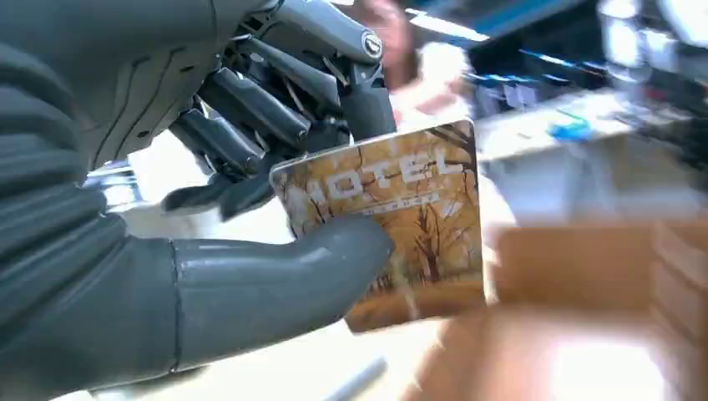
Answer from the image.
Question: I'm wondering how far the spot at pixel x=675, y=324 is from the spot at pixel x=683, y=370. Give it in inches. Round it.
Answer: about 1 inch

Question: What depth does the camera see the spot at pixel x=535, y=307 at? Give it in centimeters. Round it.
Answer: about 22 centimeters

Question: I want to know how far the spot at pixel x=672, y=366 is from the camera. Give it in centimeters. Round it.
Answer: about 17 centimeters

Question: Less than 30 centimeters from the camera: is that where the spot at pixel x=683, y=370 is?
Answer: yes

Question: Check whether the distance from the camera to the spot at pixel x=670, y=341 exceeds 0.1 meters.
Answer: yes

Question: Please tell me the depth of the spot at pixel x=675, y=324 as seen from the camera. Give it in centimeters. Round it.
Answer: about 18 centimeters

